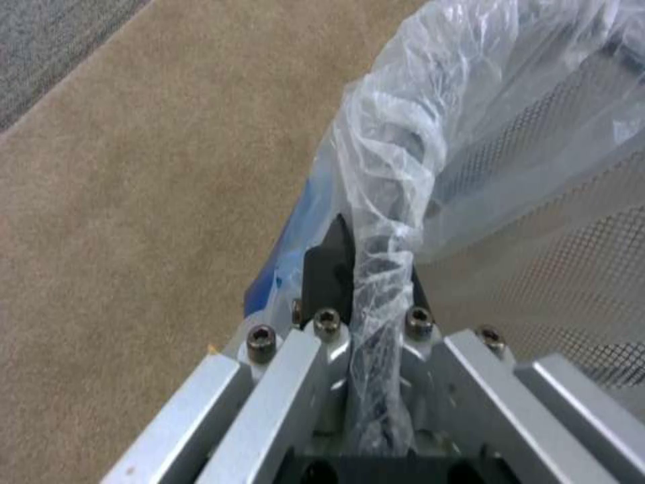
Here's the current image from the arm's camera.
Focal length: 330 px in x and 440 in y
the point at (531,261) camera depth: 8.5 inches
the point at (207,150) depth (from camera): 19.3 inches
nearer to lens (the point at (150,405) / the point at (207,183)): the point at (150,405)
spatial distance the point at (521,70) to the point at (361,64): 19.3 inches
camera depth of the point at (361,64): 23.6 inches
